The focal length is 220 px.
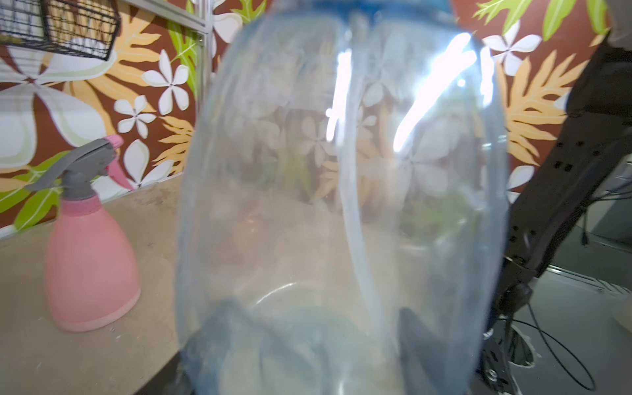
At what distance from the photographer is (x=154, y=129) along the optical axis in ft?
1.937

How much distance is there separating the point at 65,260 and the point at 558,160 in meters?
0.597

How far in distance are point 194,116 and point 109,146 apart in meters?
0.507

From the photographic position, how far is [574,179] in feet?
0.893

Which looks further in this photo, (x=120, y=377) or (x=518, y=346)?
(x=518, y=346)

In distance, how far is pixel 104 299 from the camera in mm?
265

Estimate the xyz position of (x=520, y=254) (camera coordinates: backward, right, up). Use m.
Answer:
(-0.310, 0.289, -0.078)

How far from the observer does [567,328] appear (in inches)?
17.25

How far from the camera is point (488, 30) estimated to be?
0.479m

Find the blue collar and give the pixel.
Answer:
(376, 3)

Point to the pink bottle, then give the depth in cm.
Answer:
(90,260), 24.5 cm

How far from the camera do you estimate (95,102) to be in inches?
17.78

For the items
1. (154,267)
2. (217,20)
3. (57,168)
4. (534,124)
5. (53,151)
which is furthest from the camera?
(217,20)

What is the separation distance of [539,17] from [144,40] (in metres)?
0.854

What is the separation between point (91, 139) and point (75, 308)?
369 mm

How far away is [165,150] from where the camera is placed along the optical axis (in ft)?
2.090

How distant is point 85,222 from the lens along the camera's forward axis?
0.784ft

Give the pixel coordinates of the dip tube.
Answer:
(352,223)

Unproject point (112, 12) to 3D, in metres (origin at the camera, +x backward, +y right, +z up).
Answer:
(-0.437, -0.402, 0.340)

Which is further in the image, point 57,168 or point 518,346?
point 518,346
